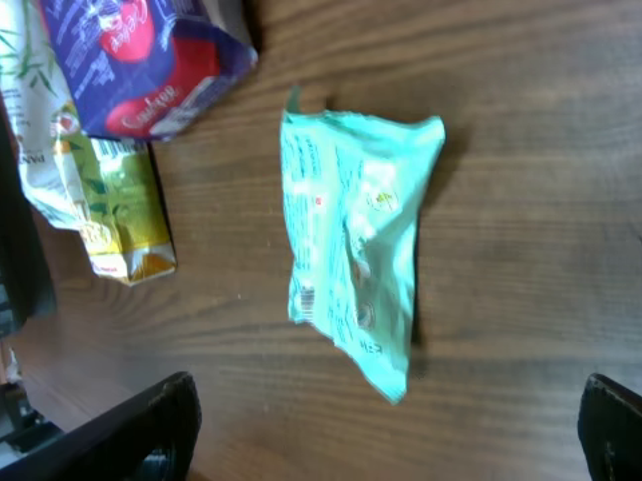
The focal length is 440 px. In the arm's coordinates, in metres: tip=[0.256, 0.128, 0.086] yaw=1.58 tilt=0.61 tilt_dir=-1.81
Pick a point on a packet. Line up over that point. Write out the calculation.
Packet: pixel (356, 158)
Going straight down, the gripper lands at: (524, 270)
Gap right in the picture ~ -0.059 m
Gap up in the picture ~ 0.043 m
Picture right, in the arm's axes = (cos(yaw), sin(yaw)) = (cos(1.58), sin(1.58)) = (-0.009, 1.000)
Picture up, in the arm's axes = (-sin(yaw), cos(yaw)) = (-1.000, -0.009)
Move = gap right * picture right + gap up * picture up = -0.059 * (-0.009, 1.000) + 0.043 * (-1.000, -0.009) = (-0.042, -0.059) m
Goal = tip + move = (0.256, 0.128) + (-0.042, -0.059) = (0.214, 0.069) m
Distance to move = sqrt((-0.042)**2 + (-0.059)**2) = 0.072 m
Lined up already (within 0.02 m)? 0.072 >= 0.02, so no
